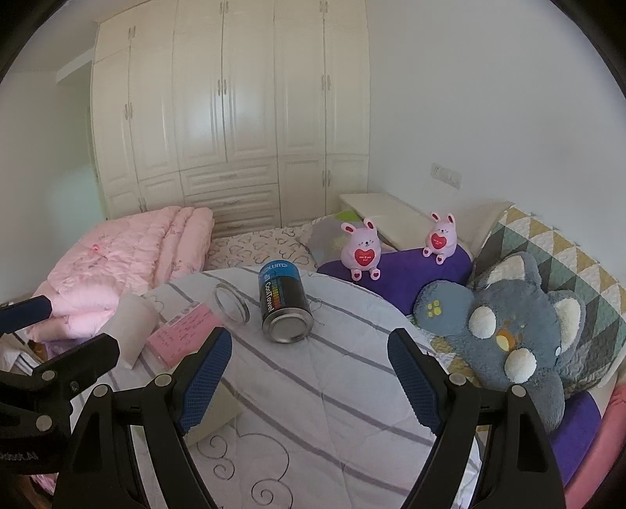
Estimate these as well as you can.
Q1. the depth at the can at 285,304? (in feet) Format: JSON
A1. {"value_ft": 0.9}

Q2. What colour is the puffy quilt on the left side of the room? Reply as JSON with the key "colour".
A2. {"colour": "pink"}

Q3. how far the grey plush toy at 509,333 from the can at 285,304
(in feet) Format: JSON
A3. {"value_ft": 1.9}

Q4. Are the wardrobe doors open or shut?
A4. Shut

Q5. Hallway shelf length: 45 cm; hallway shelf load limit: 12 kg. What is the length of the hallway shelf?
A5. 45 cm

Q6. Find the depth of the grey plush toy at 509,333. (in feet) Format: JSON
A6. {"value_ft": 1.5}

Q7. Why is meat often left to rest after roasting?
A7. So it keeps its juices when cut

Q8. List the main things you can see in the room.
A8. Wardrobe, quilt, can, tape roll, sticky notes, two rabbit figures, plush toy, cushions

